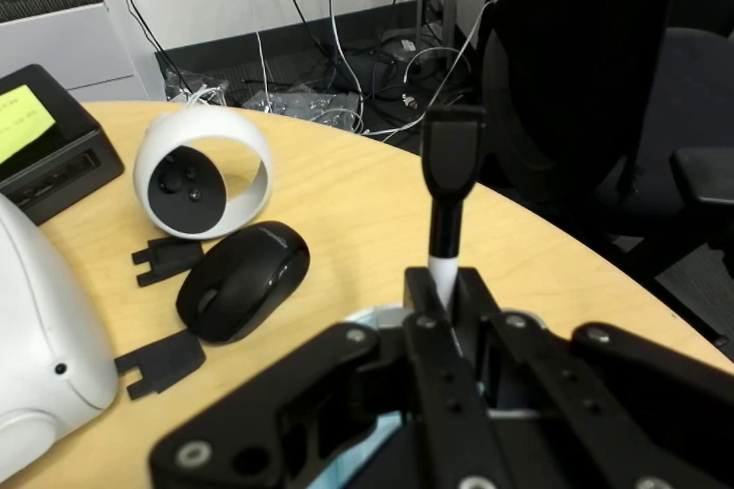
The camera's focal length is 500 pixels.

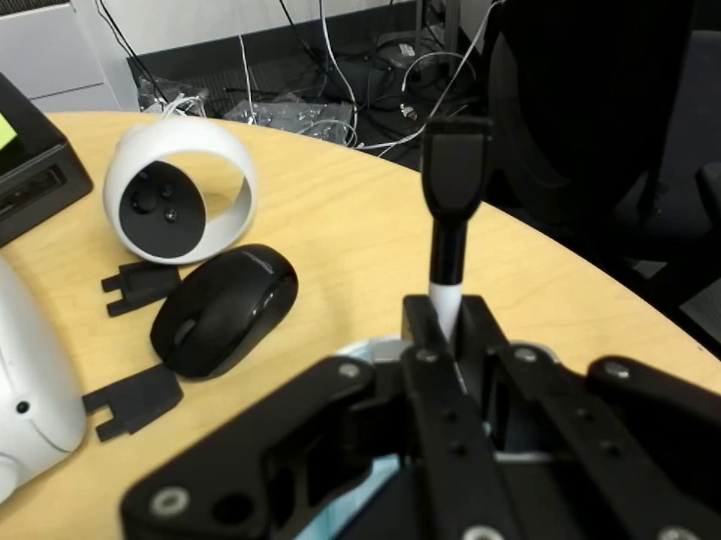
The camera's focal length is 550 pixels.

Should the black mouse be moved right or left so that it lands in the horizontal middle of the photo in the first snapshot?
right
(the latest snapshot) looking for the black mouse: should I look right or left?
left
